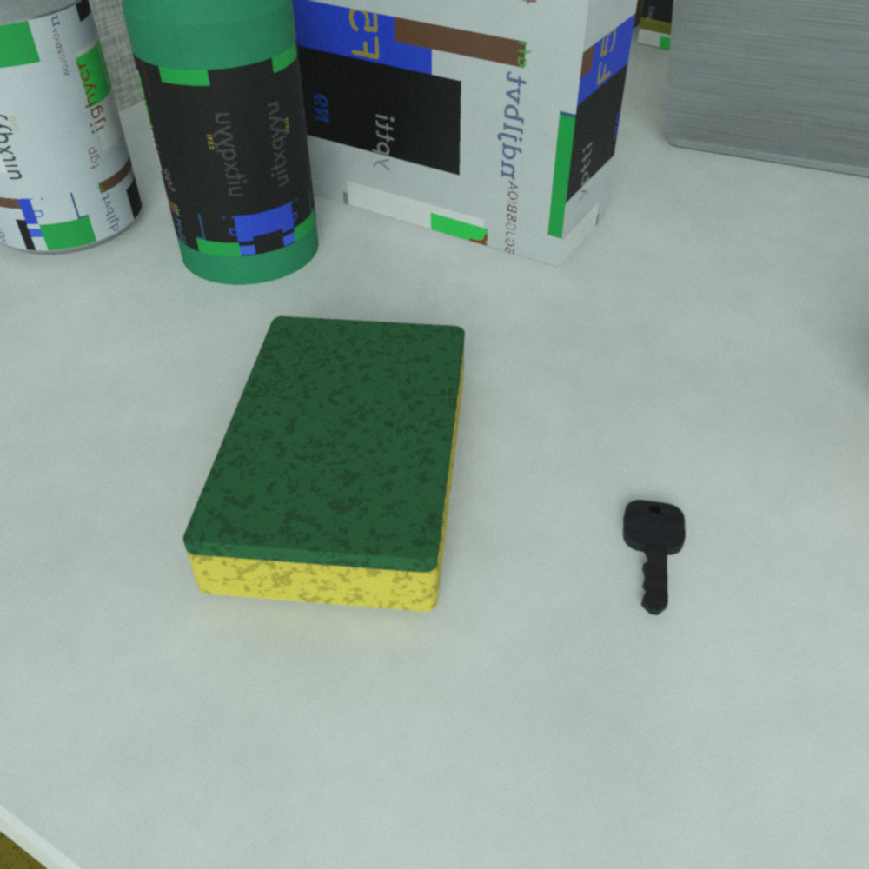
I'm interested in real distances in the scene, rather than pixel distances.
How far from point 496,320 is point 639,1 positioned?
408 millimetres

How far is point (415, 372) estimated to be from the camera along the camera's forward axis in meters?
0.299

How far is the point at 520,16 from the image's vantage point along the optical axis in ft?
1.096

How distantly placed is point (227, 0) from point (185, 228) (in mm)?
100

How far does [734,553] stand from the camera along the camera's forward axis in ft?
0.891

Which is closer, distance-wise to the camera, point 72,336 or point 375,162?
point 72,336

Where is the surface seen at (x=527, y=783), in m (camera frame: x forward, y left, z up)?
(0.217, -0.024, -0.090)

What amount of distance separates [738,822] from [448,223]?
0.295 metres

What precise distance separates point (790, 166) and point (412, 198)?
22.2cm

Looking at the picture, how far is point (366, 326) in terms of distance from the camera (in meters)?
0.319

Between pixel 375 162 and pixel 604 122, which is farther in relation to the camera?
pixel 375 162

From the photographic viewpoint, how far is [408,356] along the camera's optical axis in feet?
1.002

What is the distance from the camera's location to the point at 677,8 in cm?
39.3

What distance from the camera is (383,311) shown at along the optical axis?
14.62 inches

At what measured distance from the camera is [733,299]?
0.377m

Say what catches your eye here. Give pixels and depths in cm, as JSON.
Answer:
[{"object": "key", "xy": [655, 546], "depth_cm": 26.9}]

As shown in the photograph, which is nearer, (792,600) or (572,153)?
(792,600)

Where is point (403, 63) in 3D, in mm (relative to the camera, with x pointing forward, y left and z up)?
(374, 14, 165)
